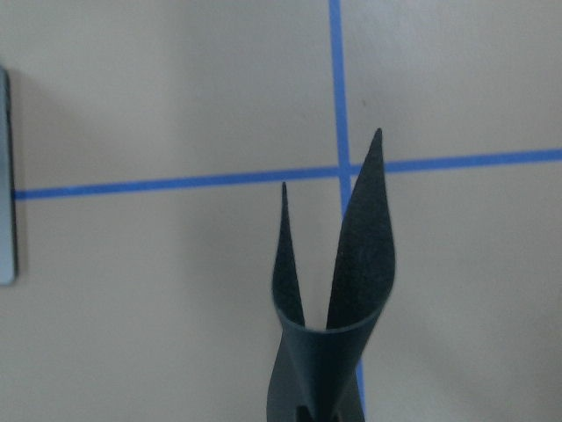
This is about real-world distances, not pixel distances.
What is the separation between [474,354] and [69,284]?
1.297 ft

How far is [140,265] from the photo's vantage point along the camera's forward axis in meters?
0.400

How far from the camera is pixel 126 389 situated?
0.407 meters

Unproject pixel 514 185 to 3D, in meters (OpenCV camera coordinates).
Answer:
(0.204, -0.021, 0.355)

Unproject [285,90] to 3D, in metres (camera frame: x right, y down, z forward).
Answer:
(0.004, -0.110, 0.377)

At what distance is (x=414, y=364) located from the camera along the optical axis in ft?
1.217

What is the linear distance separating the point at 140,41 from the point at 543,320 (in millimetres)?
454

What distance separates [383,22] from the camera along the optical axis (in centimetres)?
36.3

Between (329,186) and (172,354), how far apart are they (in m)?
0.225

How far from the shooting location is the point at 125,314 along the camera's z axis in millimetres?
403

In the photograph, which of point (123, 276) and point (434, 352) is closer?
point (434, 352)

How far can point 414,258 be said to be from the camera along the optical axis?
36.7 centimetres

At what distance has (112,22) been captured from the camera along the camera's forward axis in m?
0.397

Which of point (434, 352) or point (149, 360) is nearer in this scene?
point (434, 352)

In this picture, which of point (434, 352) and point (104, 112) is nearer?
point (434, 352)

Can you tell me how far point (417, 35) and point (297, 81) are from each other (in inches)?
4.46

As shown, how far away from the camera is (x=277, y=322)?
0.385 metres

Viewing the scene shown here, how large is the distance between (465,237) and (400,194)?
0.069 metres

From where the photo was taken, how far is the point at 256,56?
380 millimetres

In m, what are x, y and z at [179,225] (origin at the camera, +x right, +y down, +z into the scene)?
(-0.099, 0.016, 0.393)

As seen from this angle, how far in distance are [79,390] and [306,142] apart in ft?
1.115
